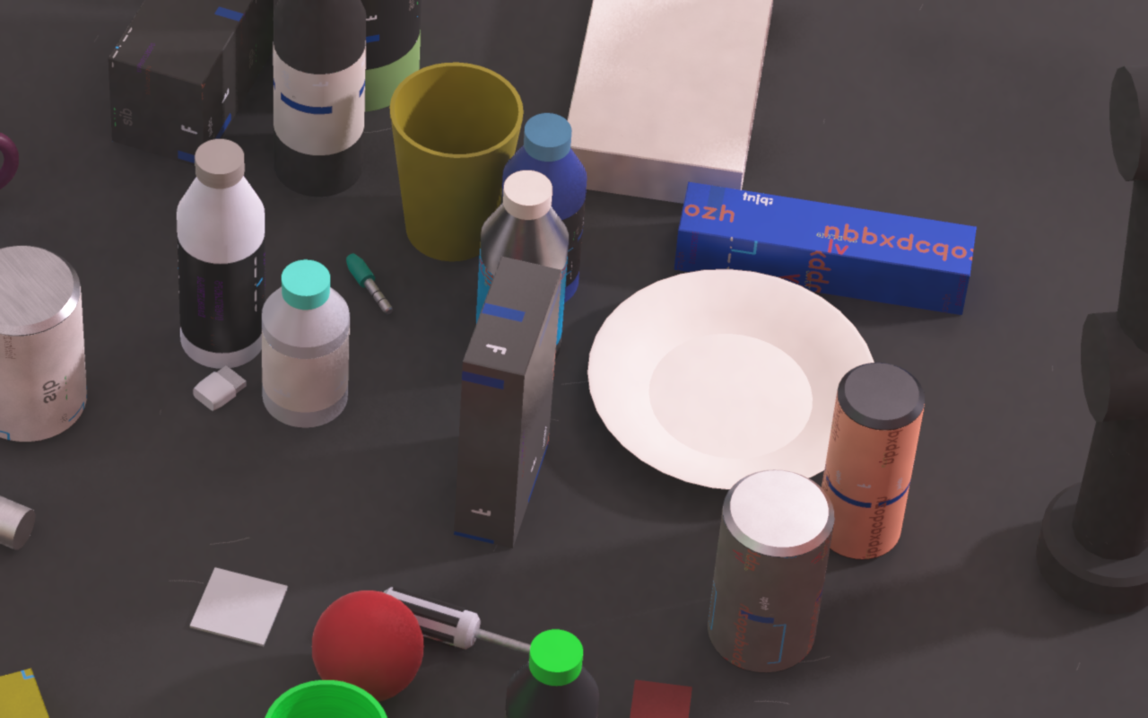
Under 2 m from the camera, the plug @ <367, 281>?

no

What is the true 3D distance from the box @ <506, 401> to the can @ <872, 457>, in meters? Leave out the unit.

0.2

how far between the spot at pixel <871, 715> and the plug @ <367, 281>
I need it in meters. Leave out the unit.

0.5

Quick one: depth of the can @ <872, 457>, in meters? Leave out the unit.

2.4

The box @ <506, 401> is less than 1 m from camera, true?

no

